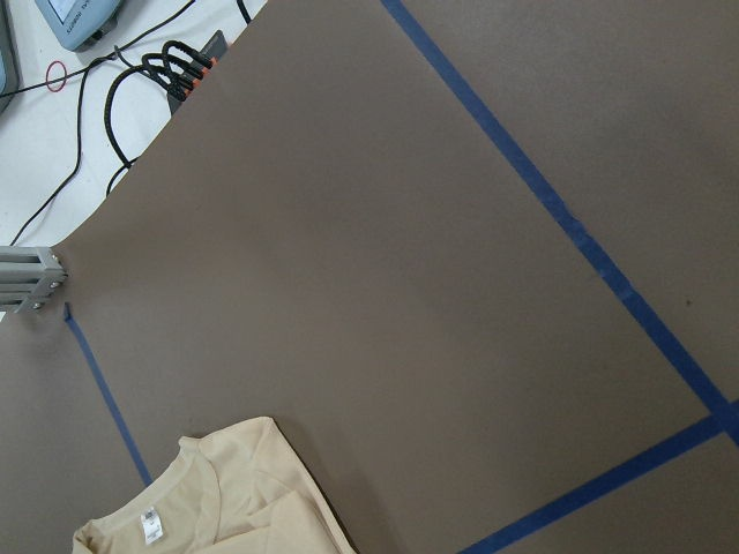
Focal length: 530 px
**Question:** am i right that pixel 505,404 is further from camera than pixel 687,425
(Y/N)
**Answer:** Y

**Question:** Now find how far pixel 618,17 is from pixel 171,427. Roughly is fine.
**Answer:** roughly 0.44 metres

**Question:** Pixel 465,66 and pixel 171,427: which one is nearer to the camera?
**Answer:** pixel 465,66

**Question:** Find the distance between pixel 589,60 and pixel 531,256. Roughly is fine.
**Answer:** roughly 0.12 metres

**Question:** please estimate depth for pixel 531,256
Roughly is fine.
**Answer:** roughly 0.32 metres

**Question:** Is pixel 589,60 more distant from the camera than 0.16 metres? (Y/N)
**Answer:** Y

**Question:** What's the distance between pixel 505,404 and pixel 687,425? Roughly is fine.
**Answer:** roughly 0.10 metres

